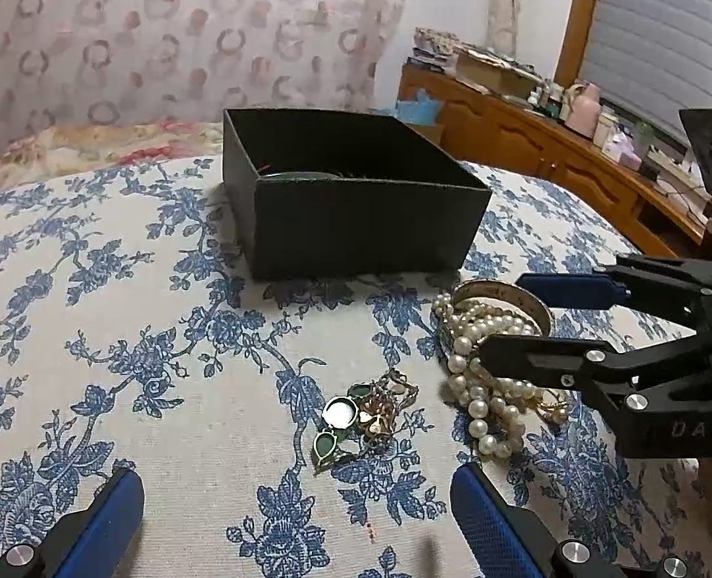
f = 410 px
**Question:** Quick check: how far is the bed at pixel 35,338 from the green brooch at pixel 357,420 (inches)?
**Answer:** It comes to 6 inches.

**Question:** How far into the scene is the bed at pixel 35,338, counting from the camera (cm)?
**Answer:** About 14 centimeters.

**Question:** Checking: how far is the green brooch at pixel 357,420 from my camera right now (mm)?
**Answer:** The depth is 145 millimeters.

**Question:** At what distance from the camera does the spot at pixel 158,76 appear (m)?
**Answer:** 1.62 meters, roughly.

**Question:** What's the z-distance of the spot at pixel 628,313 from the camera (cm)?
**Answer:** About 27 centimeters.

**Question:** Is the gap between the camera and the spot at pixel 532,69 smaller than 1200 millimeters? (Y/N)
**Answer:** N.

